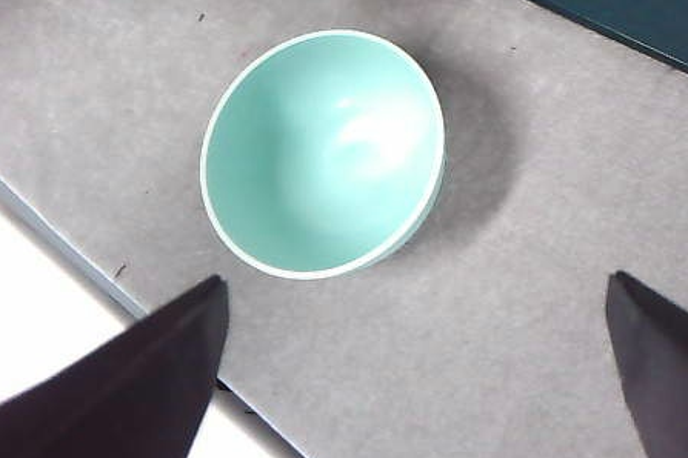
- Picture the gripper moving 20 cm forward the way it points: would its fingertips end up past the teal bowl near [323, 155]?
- No.
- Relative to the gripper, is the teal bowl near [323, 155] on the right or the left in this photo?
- Left.
